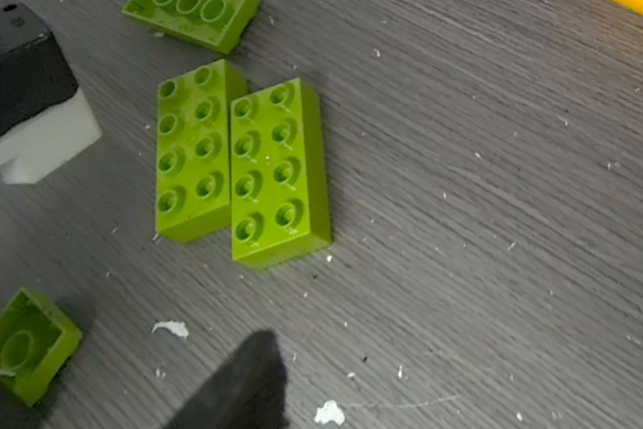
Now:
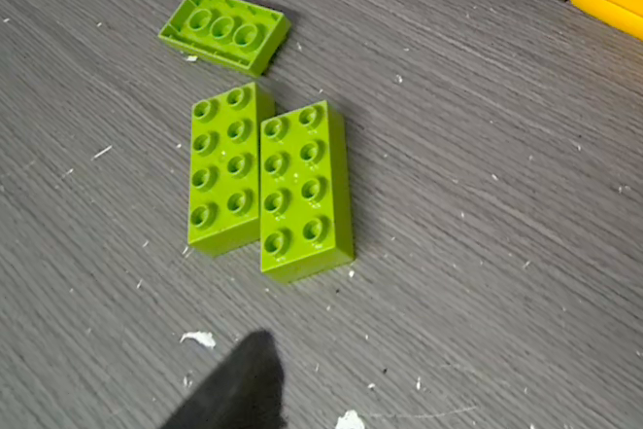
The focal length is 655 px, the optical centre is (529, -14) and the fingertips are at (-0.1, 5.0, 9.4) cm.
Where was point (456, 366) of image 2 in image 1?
[439, 353]
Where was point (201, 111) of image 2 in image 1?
[168, 90]
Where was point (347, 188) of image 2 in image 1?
[323, 170]
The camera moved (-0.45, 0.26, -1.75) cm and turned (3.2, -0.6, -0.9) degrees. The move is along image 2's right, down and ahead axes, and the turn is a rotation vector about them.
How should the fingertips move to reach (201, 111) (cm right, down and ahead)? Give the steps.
Match in image 1: (168, 90)
Lens distortion: small
Without the rotation = (168, 90) rotated by (-3.2, 0.6, 0.9) degrees = (171, 121)
Disparity in x = 171 − 201 = -30 px
Pixels from centre = 171 − 529 = -358 px
Depth = (focal length × move right − pixels from centre × move ahead) ÷ disparity = (655 × (-0.45) − (-358) × (-1.75)) ÷ (-30) = (-294.75 − 626.5) ÷ (-30) = -921.25 ÷ (-30) = 30.7 cm
Right of the camera ≈ -15.3 cm
Down from the camera ≈ 5.5 cm
Offset = (right, down, depth) − fingertips = (-15.3, 5.5, 30.7) − (-0.1, 5.0, 9.4) = (-15.2, 0.5, 21.3) cm
Between the fingers? no
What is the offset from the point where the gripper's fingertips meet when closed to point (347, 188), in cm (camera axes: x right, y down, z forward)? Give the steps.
Match in image 1: (323, 170)
Lens distortion: small
Without the rotation = (323, 170) rotated by (-3.2, 0.6, 0.9) degrees = (324, 206)
Disparity in x = 324 − 347 = -23 px
Pixels from centre = 324 − 529 = -205 px
Depth = (focal length × move right − pixels from centre × move ahead) ÷ disparity = (655 × (-0.45) − (-205) × (-1.75)) ÷ (-23) = (-294.75 − 358.75) ÷ (-23) = -653.5 ÷ (-23) = 28.4 cm
Right of the camera ≈ -7.9 cm
Down from the camera ≈ 8.2 cm
Offset = (right, down, depth) − fingertips = (-7.9, 8.2, 28.4) − (-0.1, 5.0, 9.4) = (-7.8, 3.2, 19.0) cm
Between the fingers? no
